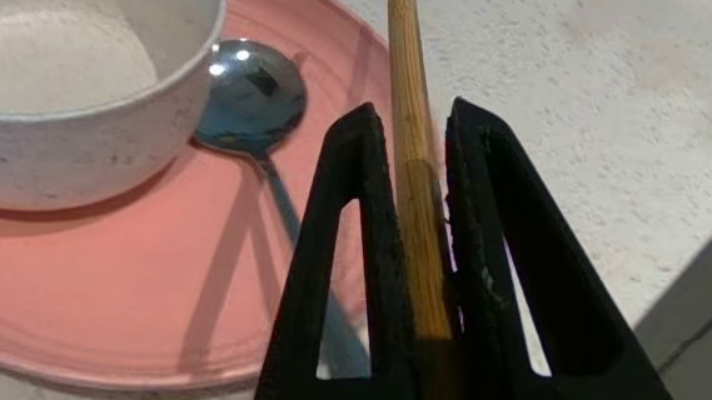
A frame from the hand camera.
(1) camera to the surface at (307, 76) distance pls
Solution: ~31.8cm.
(2) Which is closer to where the photo was taken from, the surface at (298, 40) or the surface at (431, 1)?
Solution: The surface at (298, 40).
(3) How far is the surface at (288, 178) from me, looking through this camera?
Solution: ~29.1cm.
(4) Please determine how far apart the surface at (160, 210) and the surface at (431, 1) are.
Solution: ~19.1cm.
(5) Tell me the distance from the viewpoint to the surface at (140, 241).
Solution: ~26.1cm.
(6) how far the surface at (298, 40) from the surface at (307, 76)
Solution: ~1.8cm.
